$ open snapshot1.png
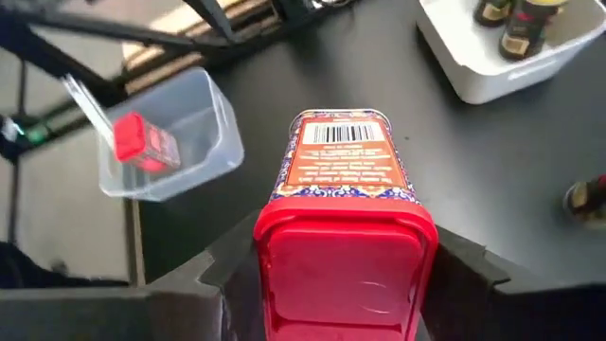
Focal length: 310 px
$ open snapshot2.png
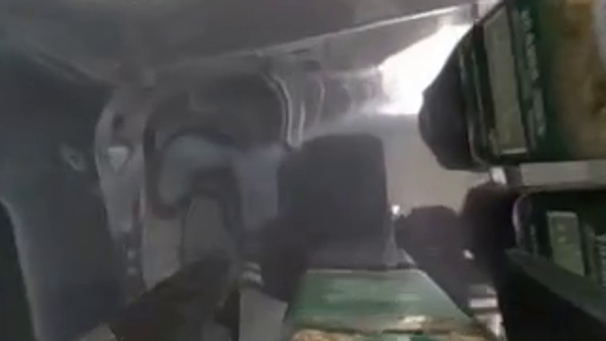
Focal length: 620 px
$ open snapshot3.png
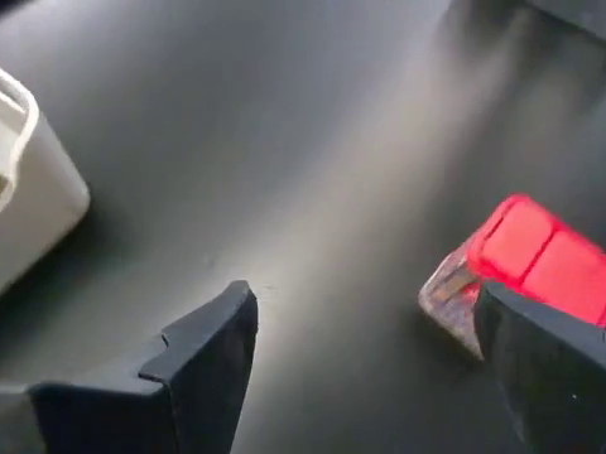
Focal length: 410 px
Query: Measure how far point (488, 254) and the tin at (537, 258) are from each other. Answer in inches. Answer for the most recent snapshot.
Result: 0.9
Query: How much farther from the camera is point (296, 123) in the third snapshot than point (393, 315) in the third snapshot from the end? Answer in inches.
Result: 9.0
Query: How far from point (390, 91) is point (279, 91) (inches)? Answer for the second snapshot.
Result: 1.4
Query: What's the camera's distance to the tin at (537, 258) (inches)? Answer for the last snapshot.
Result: 7.2
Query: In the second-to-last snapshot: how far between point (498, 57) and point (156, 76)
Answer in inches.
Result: 4.4
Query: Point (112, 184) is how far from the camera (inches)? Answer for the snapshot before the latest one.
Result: 8.0
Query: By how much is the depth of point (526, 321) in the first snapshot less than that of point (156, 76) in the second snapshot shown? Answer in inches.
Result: 6.0
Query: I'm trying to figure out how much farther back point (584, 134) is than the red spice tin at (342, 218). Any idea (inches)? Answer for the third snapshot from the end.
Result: 11.1
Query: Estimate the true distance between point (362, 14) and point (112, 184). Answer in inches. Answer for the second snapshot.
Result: 3.9
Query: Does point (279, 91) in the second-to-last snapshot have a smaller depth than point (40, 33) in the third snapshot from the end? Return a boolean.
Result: True
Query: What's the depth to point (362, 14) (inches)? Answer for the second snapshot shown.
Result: 7.9
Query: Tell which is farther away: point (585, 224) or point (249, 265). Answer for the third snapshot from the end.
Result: point (585, 224)
